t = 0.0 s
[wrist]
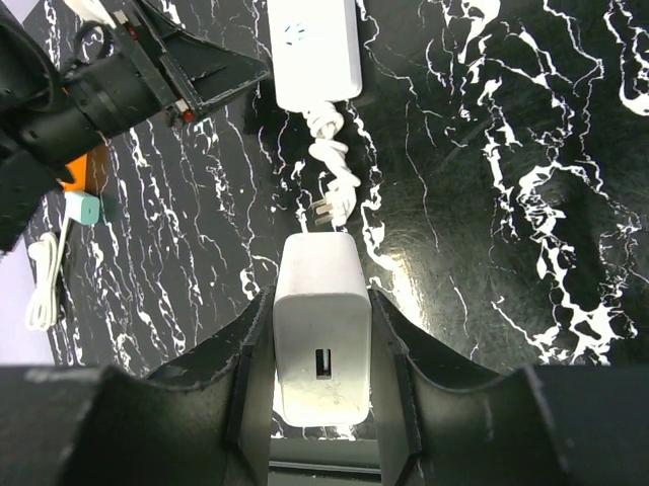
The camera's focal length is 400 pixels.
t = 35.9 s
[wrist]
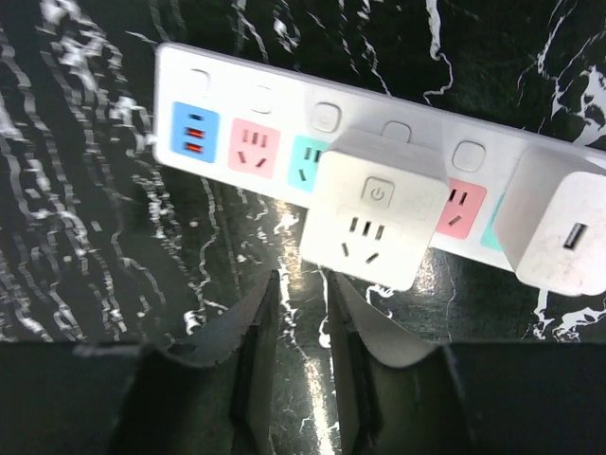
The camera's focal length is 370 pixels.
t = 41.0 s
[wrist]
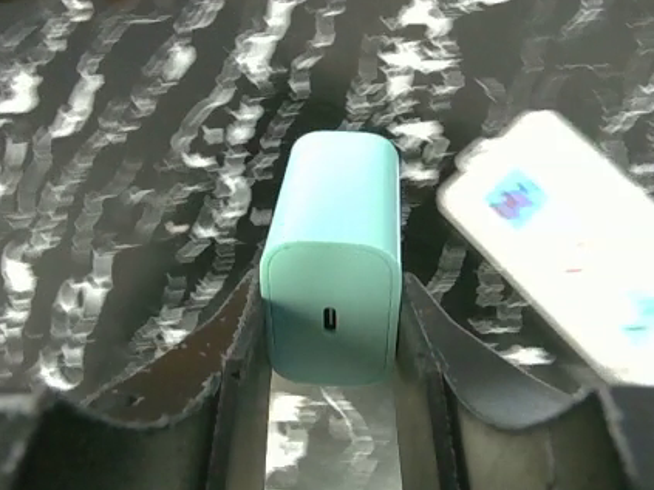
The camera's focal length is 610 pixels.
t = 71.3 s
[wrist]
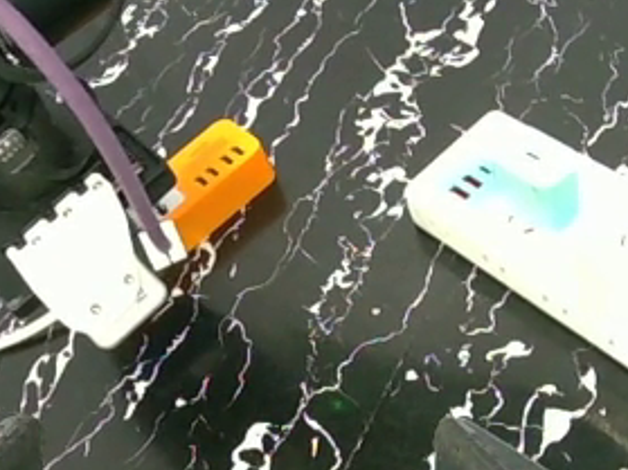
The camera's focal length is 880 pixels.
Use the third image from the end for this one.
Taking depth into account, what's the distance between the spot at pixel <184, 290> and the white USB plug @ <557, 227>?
289mm
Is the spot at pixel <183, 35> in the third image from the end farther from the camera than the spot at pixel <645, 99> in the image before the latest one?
nope
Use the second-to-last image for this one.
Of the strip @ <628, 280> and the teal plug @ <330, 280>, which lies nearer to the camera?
the teal plug
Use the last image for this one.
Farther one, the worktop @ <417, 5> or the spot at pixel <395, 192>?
the worktop @ <417, 5>
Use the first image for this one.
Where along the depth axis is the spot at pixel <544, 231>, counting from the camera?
298mm
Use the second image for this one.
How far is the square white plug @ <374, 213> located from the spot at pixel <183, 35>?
189mm
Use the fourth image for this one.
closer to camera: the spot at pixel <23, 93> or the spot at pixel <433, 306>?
the spot at pixel <23, 93>
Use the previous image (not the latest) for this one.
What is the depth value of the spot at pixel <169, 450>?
63mm
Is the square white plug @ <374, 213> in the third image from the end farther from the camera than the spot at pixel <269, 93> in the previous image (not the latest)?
nope
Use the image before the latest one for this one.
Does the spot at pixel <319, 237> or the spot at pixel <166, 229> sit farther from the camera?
the spot at pixel <166, 229>
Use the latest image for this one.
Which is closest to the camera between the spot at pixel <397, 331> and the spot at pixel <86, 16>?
the spot at pixel <86, 16>
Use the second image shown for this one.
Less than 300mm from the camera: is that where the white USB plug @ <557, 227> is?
yep
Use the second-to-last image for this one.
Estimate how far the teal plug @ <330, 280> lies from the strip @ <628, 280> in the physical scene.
260mm
